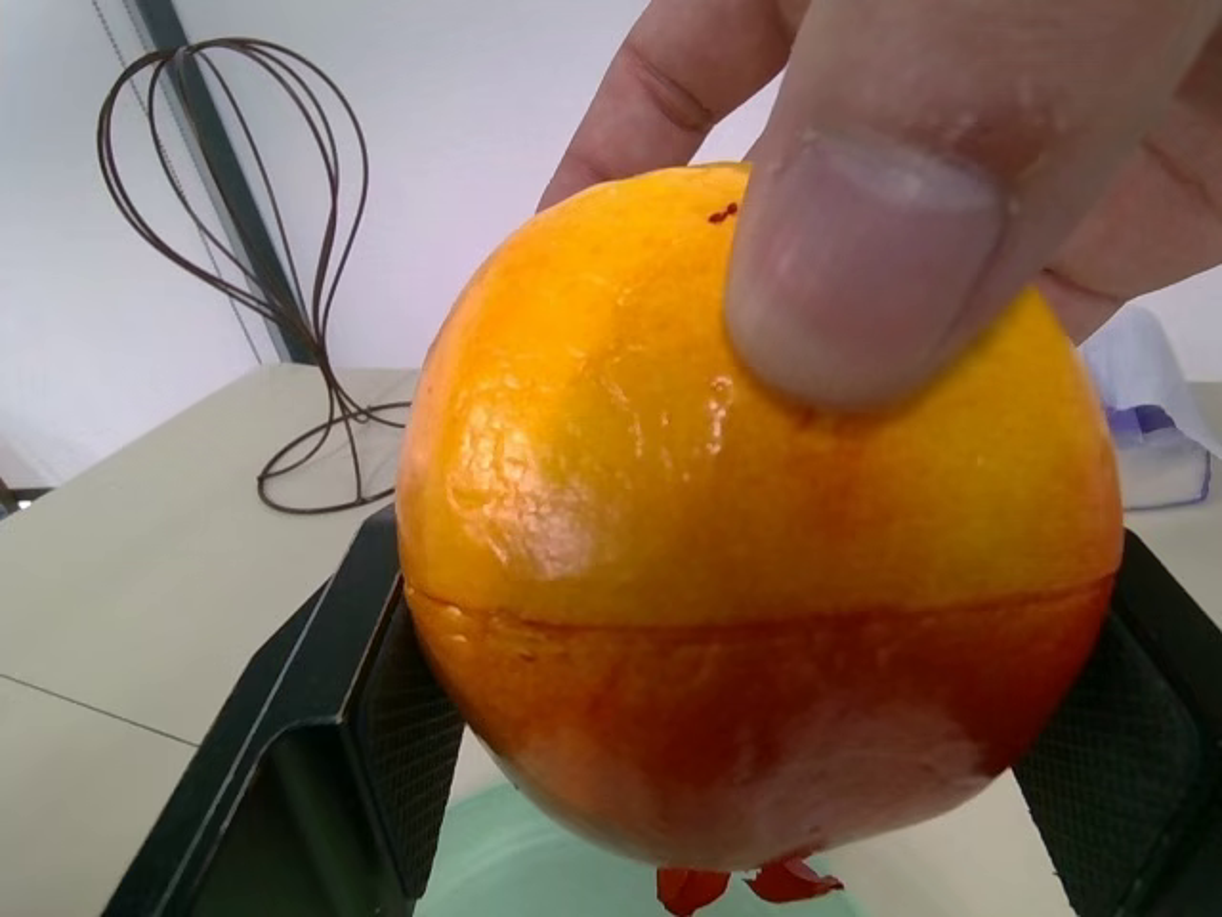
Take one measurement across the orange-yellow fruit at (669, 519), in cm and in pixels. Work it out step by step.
True size ≈ 6.0 cm
Edge pixels: (412, 409), (1065, 689)
Size in the image = √((1065 - 412)² + (689 - 409)²) = 710 px
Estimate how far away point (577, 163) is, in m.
0.141
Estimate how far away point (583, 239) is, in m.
0.063
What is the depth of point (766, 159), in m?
0.062
